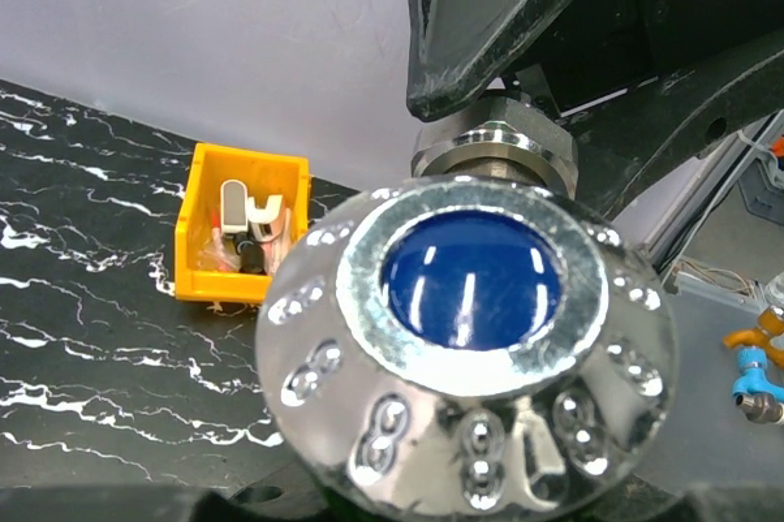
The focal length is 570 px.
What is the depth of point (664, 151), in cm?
16.1
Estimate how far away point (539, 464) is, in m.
0.064
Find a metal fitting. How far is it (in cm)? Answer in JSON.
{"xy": [496, 139], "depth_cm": 12.1}
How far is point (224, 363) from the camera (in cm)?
54.1
